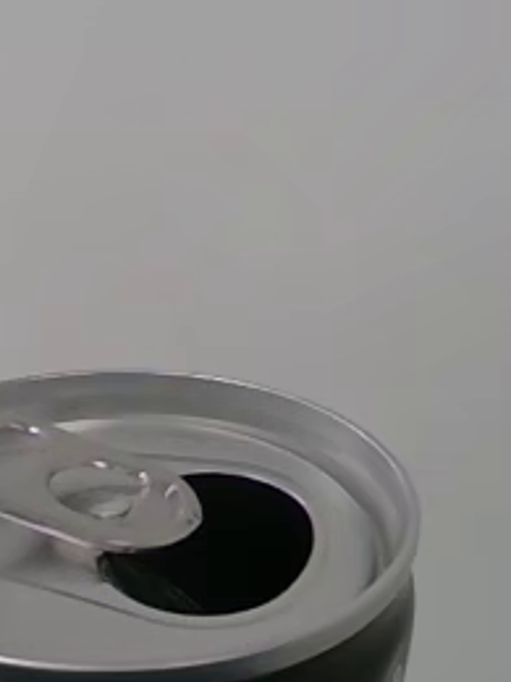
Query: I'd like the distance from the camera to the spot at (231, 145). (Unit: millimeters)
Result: 436 millimeters
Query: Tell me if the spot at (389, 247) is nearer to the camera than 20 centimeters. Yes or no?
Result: no
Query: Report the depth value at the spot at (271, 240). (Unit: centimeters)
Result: 43.2 centimeters
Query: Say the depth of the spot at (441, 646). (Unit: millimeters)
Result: 411 millimeters
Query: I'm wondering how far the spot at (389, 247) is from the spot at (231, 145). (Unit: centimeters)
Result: 8.4 centimeters
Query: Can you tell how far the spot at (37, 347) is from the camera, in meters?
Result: 0.527 meters
